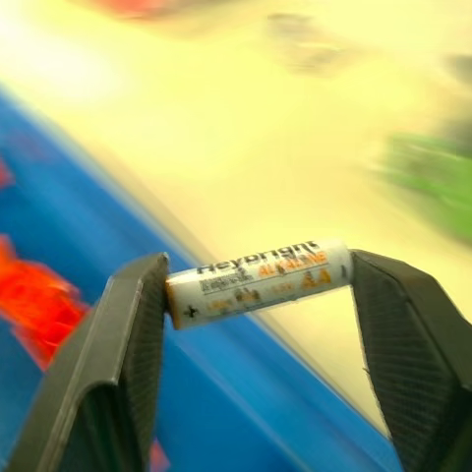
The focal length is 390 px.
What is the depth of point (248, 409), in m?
0.164
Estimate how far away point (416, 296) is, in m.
0.071
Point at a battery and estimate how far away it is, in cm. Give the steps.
Position in the image: (206, 294)
Endpoints: (169, 303), (350, 256)
Span in pixels = sqrt((350 - 169)^2 + (303 - 256)^2) = 187 px
Physical span: about 4.7 cm
Depth = focal length * physical span / span in pixels = 390 * 4.7 / 187 = 9.8 cm
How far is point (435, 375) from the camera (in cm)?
6.1
